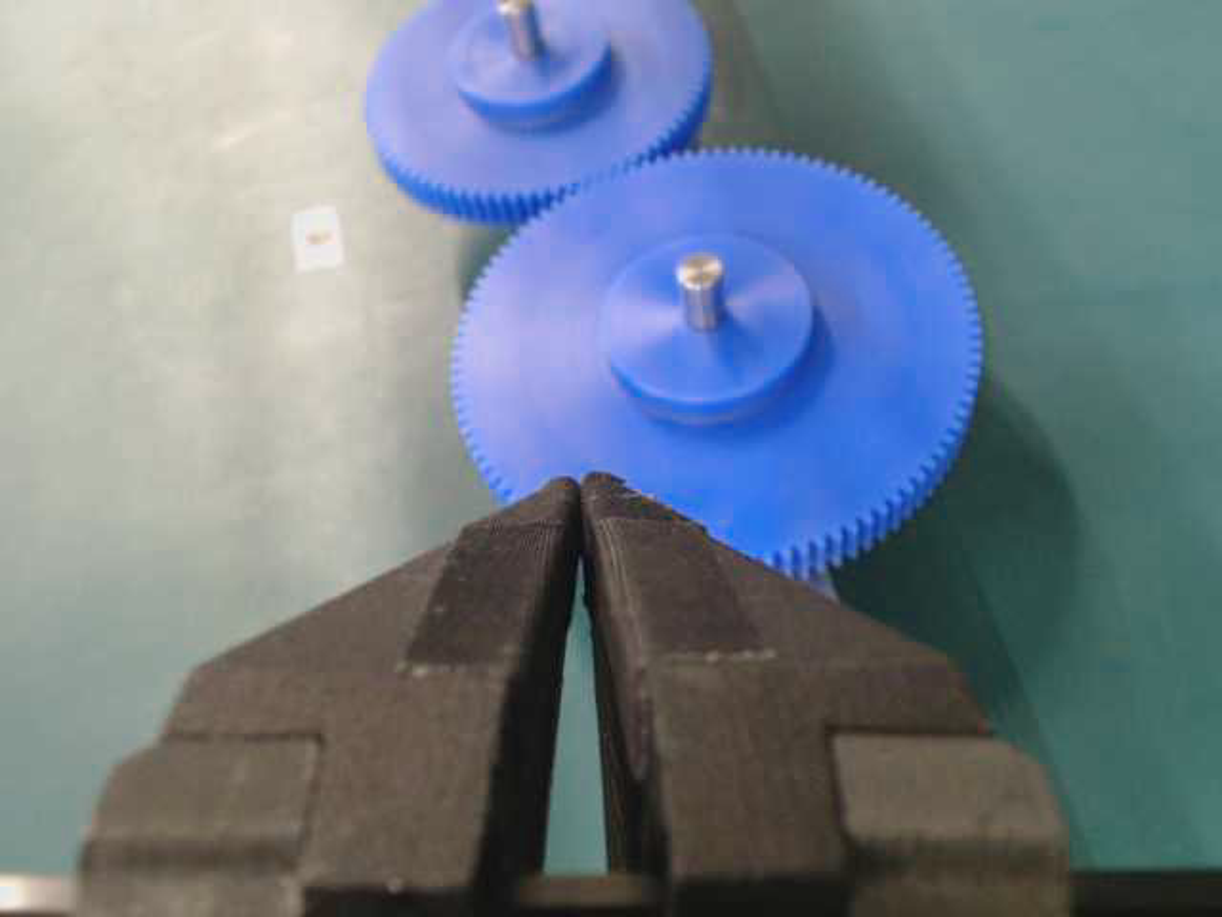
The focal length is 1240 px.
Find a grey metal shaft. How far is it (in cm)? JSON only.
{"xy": [701, 272], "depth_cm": 32.5}
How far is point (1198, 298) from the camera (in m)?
0.392
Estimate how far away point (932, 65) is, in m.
0.465
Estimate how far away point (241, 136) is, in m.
0.506
